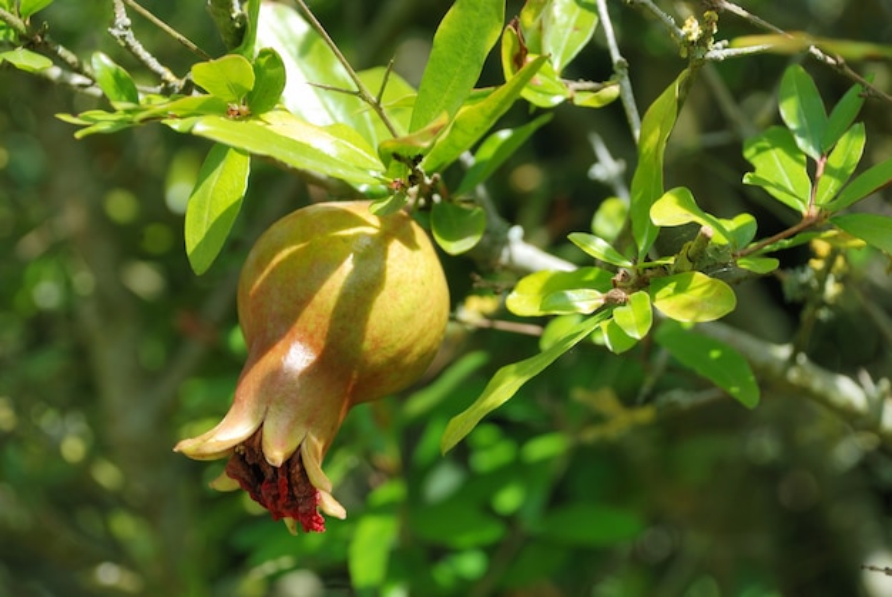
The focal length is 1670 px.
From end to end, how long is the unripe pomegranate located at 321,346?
About 73 millimeters, I think.
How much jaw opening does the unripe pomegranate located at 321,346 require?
It measures about 44 millimeters.
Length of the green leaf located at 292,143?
I'd put the green leaf located at 292,143 at 48 millimeters.
